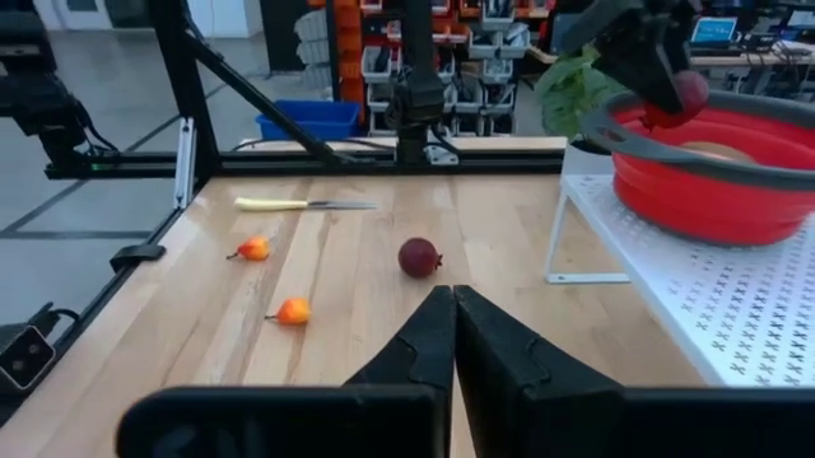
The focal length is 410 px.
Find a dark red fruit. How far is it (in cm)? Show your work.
Location: (420, 258)
Endpoints: (405, 243), (431, 273)
Size in pixels = √((431 − 405)² + (273 − 243)²) = 40 px
True size ≈ 4.7 cm
Distance from the camera = focal length × true size / size in pixels = 410 × 4.7 / 40 = 48.2 cm
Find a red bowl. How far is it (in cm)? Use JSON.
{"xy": [729, 202], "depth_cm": 28.4}
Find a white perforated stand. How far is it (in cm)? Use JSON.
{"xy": [729, 297], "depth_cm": 27.4}
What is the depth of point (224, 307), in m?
0.455
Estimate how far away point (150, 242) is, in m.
0.554
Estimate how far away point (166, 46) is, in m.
0.601
